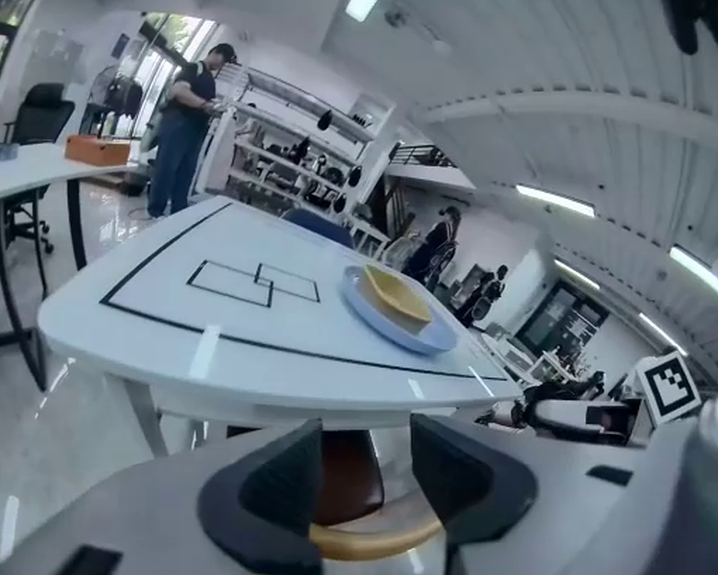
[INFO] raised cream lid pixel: No raised cream lid in this image.
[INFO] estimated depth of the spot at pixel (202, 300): 17.9 centimetres.
